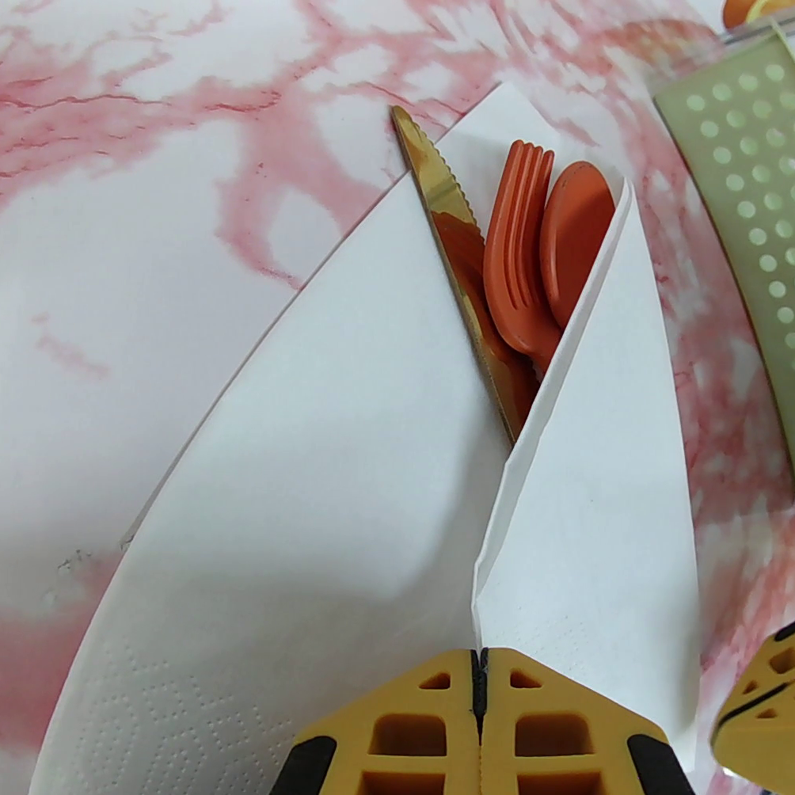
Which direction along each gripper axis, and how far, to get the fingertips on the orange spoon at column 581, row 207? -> Right: 3.4 centimeters, then up: 7.0 centimeters, then forward: 7.1 centimeters.
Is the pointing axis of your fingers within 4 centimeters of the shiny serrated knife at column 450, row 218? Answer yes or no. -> No.
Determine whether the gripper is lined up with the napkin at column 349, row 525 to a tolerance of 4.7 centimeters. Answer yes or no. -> Yes.
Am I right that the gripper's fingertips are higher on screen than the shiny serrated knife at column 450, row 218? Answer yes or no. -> No.
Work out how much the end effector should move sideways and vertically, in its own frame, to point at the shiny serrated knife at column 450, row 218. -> Right: 0.2 centimeters, then up: 6.8 centimeters.
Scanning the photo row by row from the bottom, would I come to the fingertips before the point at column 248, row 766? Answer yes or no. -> No.
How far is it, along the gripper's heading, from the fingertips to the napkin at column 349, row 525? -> 0.9 centimeters.
